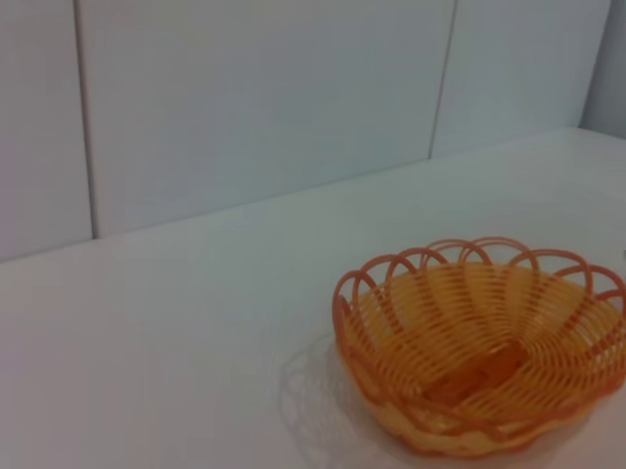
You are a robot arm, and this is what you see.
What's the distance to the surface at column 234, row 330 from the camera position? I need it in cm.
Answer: 33.7 cm
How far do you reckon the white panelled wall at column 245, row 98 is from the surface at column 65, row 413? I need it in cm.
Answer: 27.4 cm
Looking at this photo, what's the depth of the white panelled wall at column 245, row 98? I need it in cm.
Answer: 46.0 cm
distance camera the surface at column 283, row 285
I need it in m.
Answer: 0.387 m
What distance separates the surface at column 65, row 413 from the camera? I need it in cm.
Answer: 27.0 cm
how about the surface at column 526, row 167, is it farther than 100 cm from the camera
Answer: no
